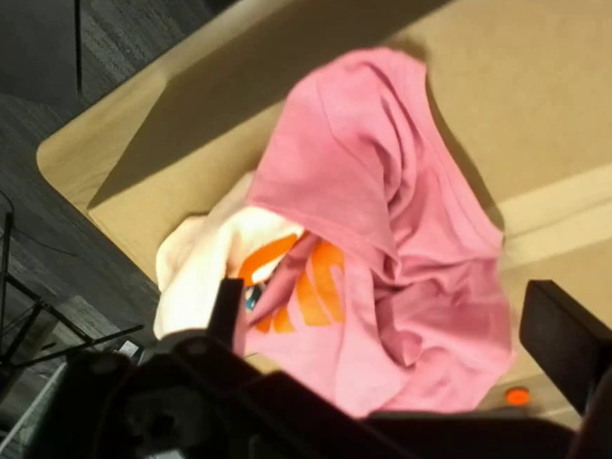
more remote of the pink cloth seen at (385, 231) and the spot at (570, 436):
The pink cloth seen at (385, 231).
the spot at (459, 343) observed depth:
35.6 cm.
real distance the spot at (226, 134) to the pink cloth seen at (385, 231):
13.1 cm.
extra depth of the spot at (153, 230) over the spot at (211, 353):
30.6 cm.
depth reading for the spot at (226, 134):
35.9 cm.
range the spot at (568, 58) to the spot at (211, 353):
29.7 cm.
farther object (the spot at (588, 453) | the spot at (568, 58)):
The spot at (568, 58).
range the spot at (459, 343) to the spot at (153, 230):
25.0 cm.
